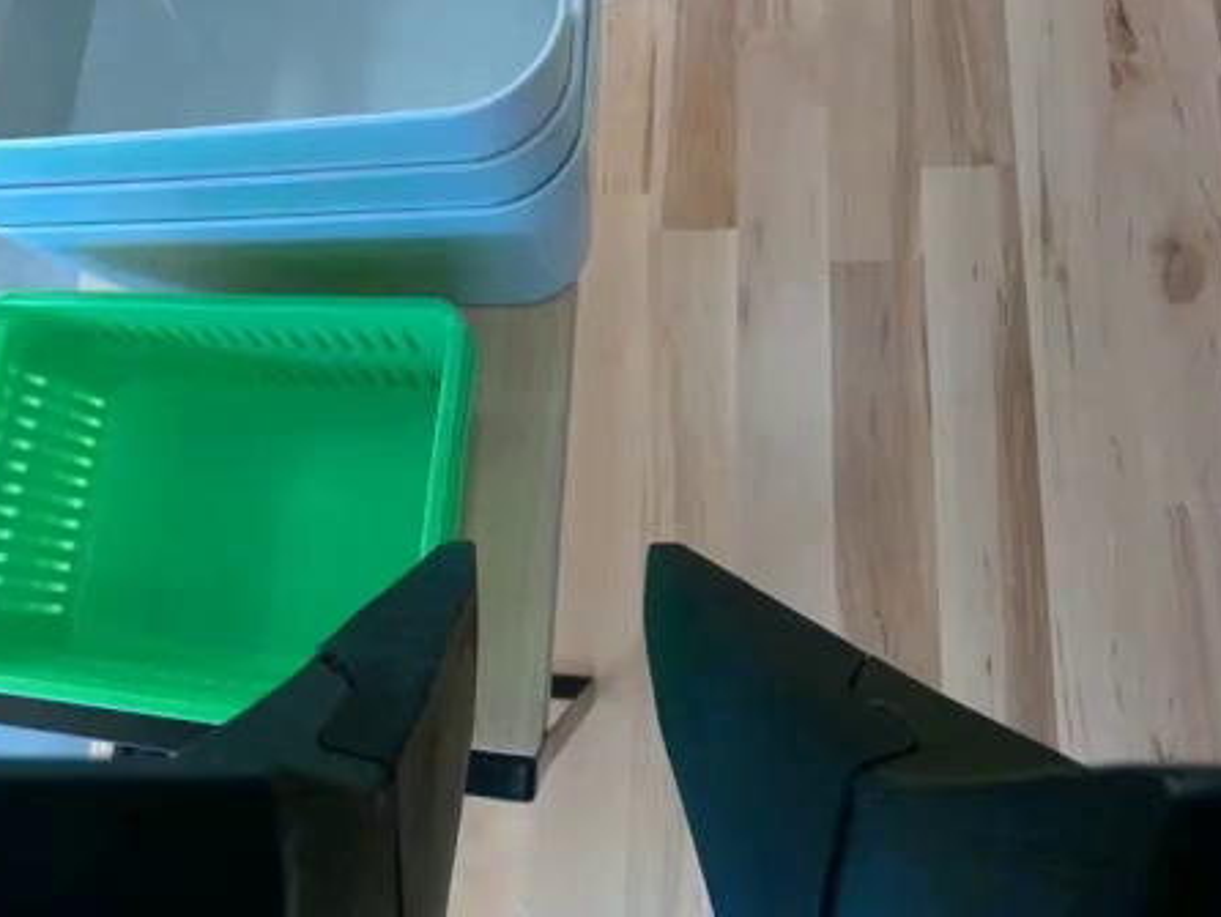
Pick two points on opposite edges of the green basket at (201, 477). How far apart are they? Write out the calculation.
Actual span ~ 11.7 cm
Edge pixels: (166, 715), (204, 298)
Apparent span = sqrt((204 - 166)**2 + (715 - 298)**2) = 419 px
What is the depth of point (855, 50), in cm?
46.6
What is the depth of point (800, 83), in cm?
46.8
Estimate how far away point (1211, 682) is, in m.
0.362
